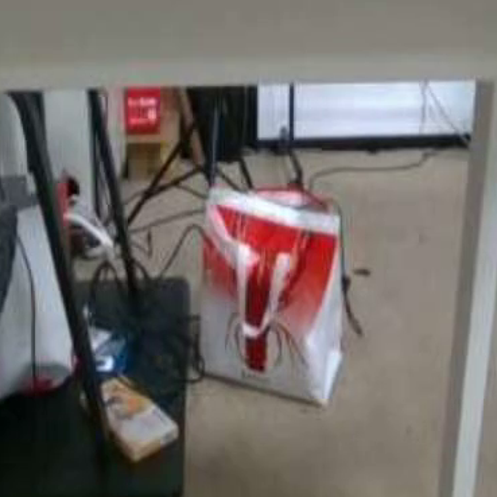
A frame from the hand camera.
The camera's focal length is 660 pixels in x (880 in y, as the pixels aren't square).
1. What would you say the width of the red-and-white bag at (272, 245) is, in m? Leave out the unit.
0.296
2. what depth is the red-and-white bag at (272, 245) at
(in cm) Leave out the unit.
132.9
